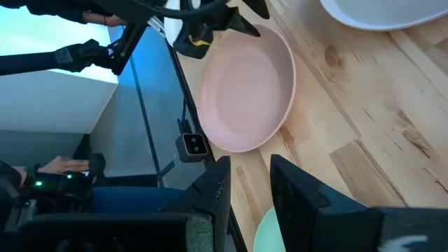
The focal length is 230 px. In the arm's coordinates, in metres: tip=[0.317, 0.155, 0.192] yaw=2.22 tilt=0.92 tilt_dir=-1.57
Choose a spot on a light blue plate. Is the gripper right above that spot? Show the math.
Light blue plate: at (267, 239)
Where the gripper would land: (370, 162)
Gap right in the image ≈ -0.125 m
Gap up in the image ≈ -0.103 m
Image right, in the arm's axes = (cos(yaw), sin(yaw)) = (cos(2.22), sin(2.22)) = (-0.605, 0.797)
Image up, in the arm's axes = (-sin(yaw), cos(yaw)) = (-0.797, -0.605)
Move = gap right · image right + gap up · image up = -0.125 · (-0.605, 0.797) + (-0.103) · (-0.797, -0.605) = (0.158, -0.037) m
Target = tip + move = (0.317, 0.155) + (0.158, -0.037) = (0.475, 0.118) m
Distance to move = √(0.158² + (-0.037)²) = 0.162 m
Lined up (within 0.02 m)? 0.162 ≥ 0.02, so no
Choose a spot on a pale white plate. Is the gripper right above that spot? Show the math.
Pale white plate: at (372, 15)
Where the gripper would land: (370, 162)
Gap right in the image ≈ 0.017 m
Gap up in the image ≈ 0.165 m
Image right, in the arm's axes = (cos(yaw), sin(yaw)) = (cos(2.22), sin(2.22)) = (-0.605, 0.797)
Image up, in the arm's axes = (-sin(yaw), cos(yaw)) = (-0.797, -0.605)
Move = gap right · image right + gap up · image up = 0.017 · (-0.605, 0.797) + 0.165 · (-0.797, -0.605) = (-0.142, -0.086) m
Target = tip + move = (0.317, 0.155) + (-0.142, -0.086) = (0.175, 0.069) m
Distance to move = √((-0.142)² + (-0.086)²) = 0.166 m
Lined up (within 0.02 m)? 0.166 ≥ 0.02, so no
